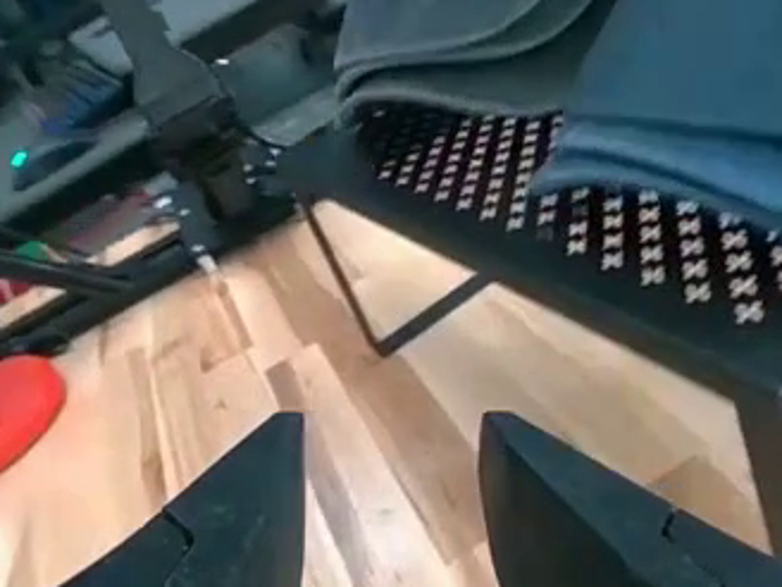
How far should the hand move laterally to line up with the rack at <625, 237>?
8.3 centimetres to the right
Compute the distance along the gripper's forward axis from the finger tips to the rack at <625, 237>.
~14.0 centimetres
